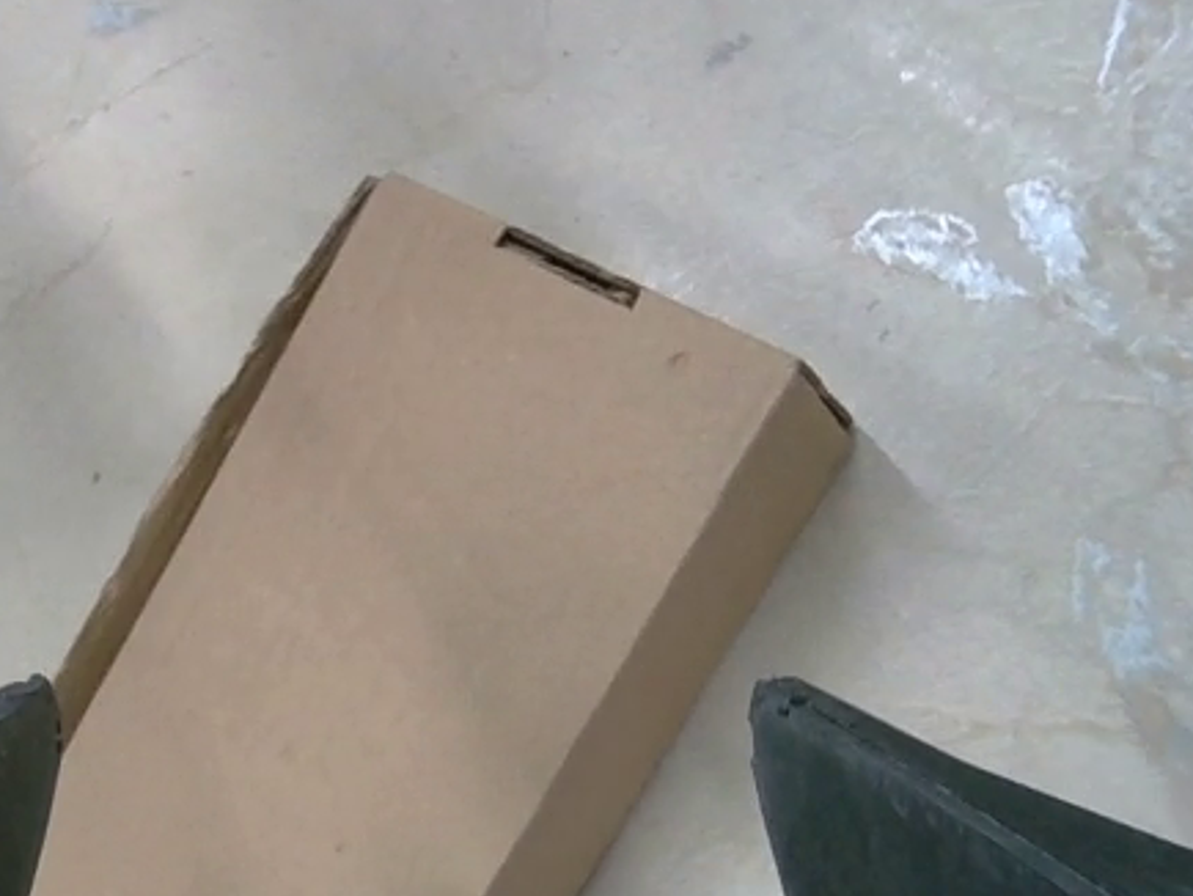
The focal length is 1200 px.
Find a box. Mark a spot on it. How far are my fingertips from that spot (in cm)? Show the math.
Where the fingertips would meet: pixel (405, 673), depth ≈ 14.8 cm
Box: pixel (490, 493), depth ≈ 20.7 cm
Ahead = object depth - fingertip depth = 20.7 - 14.8 = 5.9 cm
Right of the fingertips ≈ 1.4 cm
Down from the fingertips ≈ -2.1 cm
Straight-line distance = sqrt(ahead^2 + right^2 + down^2) = sqrt(5.9^2 + 1.4^2 + (-2.1)^2) = 6.4 cm
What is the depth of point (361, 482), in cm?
21.9
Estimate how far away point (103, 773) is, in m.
0.233
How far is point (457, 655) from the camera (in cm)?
20.3
